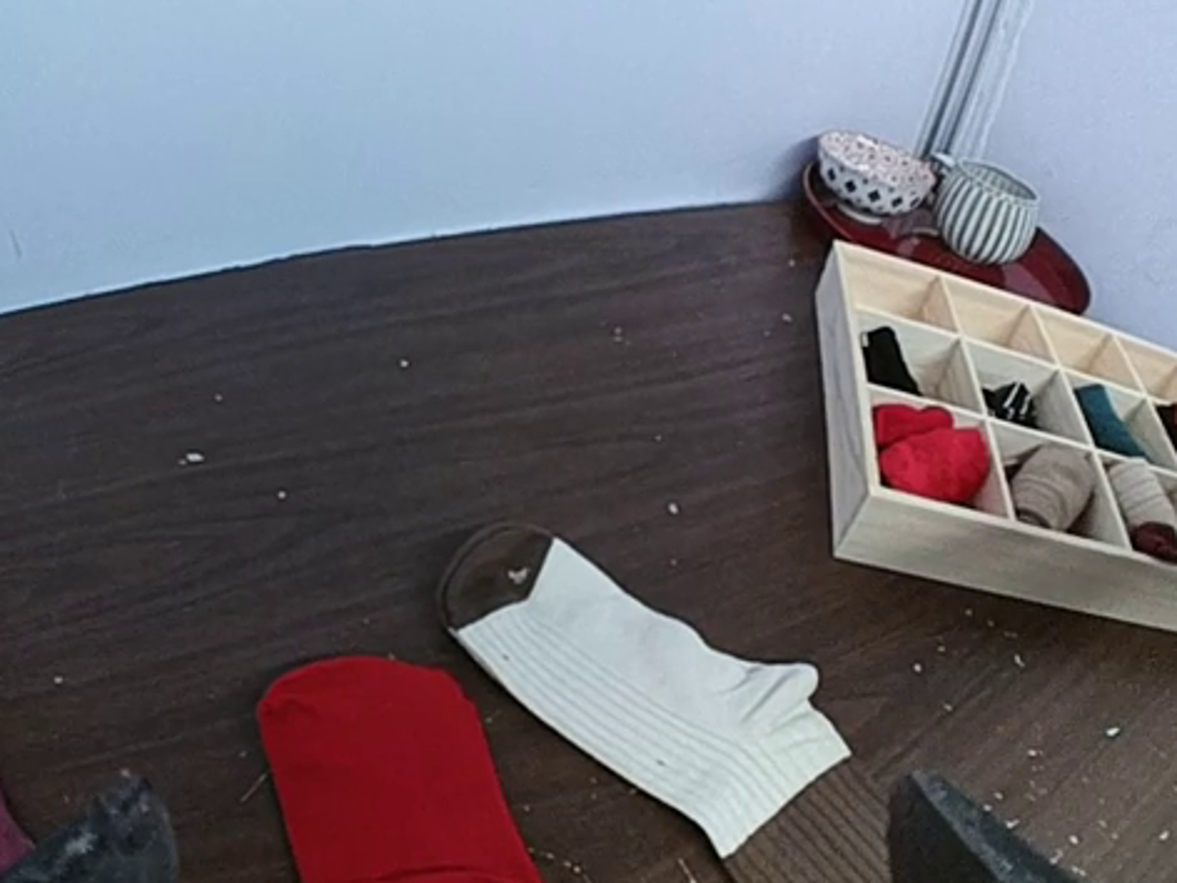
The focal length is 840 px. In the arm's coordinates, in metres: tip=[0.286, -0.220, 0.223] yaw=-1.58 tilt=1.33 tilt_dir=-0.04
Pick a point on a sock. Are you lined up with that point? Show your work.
Sock: pixel (420, 881)
Spot straight below the gripper: below the picture
Error right in the picture ≈ -0.015 m
Error up in the picture ≈ 0.056 m
Picture right, in the arm's axes = (cos(yaw), sin(yaw)) = (cos(-1.58), sin(-1.58)) = (-0.009, -1.000)
Picture up, in the arm's axes = (-sin(yaw), cos(yaw)) = (1.000, -0.009)
Move = error right × picture right + error up × picture up = -0.015 × (-0.009, -1.000) + 0.056 × (1.000, -0.009) = (0.056, 0.014) m
Goal = tip + move = (0.286, -0.220) + (0.056, 0.014) = (0.342, -0.206) m
Distance to move = √(0.056² + 0.014²) = 0.058 m
Lined up (within 0.02 m)? 0.058 ≥ 0.02, so no
